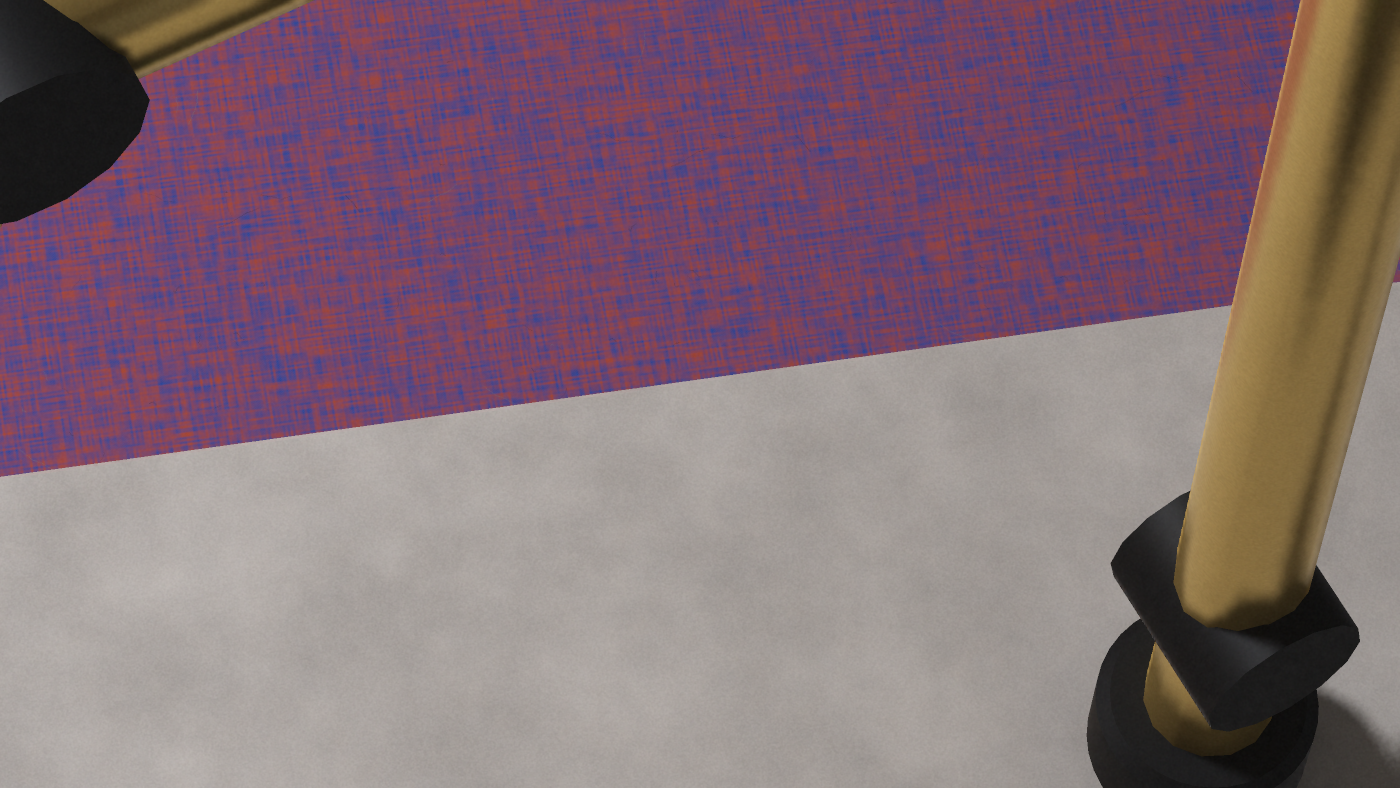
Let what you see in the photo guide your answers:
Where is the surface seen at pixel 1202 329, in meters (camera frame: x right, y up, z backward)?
(0.161, 0.021, -2.013)

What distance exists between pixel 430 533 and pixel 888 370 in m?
0.157

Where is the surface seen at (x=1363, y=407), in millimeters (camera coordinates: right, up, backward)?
(212, -4, -2003)

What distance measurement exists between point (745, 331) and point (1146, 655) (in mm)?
827

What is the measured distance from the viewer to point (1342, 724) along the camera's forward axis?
76.79 inches

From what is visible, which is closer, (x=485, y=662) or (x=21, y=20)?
(x=21, y=20)

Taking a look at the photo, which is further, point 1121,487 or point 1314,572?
point 1121,487

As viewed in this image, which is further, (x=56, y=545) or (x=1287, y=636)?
(x=56, y=545)

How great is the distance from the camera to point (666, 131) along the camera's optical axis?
109.28 inches

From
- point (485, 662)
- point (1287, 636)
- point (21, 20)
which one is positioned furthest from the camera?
point (485, 662)

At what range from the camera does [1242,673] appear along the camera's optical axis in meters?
1.823

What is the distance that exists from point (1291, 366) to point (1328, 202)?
3.56 inches

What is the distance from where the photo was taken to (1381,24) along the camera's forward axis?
1518mm

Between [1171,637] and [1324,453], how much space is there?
0.129 meters

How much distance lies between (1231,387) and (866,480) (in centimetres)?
28.7

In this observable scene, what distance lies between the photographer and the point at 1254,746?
6.256 feet

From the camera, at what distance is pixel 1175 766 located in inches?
74.91

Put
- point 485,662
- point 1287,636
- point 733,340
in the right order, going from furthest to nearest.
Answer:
point 733,340 → point 485,662 → point 1287,636

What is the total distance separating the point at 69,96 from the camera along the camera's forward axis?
1.294 m

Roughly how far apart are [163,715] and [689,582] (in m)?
0.170

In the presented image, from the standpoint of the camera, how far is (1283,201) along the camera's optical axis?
1613mm

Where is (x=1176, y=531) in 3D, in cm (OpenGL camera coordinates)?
(14.0, -4.0, -184.0)

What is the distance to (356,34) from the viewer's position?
9.159 ft
